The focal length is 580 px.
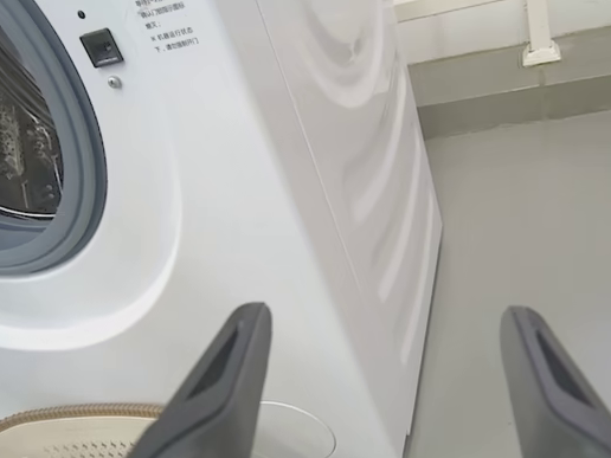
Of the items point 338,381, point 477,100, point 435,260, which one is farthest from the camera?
point 477,100

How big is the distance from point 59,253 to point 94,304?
57 mm

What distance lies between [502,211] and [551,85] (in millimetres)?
296

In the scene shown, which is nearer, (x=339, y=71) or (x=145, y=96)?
(x=145, y=96)

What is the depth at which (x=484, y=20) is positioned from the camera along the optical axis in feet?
3.643

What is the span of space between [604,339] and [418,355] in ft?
0.659

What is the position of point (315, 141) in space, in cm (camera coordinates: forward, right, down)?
(42.5, 0.8, -6.3)

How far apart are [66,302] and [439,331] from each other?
1.331 feet

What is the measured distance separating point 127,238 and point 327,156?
16.7 cm

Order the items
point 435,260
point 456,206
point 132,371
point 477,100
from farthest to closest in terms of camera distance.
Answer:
point 477,100, point 456,206, point 435,260, point 132,371

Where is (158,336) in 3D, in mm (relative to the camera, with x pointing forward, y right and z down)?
(505, -121, 91)

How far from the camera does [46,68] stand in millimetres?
386

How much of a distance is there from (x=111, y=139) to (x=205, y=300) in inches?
5.38

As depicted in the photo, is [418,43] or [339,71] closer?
[339,71]

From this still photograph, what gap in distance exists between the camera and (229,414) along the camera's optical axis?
80 mm

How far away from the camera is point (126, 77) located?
1.245 feet

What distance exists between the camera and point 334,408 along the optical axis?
502mm

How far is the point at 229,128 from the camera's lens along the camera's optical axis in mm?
360

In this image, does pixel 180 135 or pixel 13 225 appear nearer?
pixel 180 135

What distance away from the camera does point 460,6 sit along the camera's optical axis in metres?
1.050

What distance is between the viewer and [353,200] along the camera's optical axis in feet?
1.599

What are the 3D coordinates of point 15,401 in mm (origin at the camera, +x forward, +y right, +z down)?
(639, -299, 180)

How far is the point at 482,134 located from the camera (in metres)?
1.065
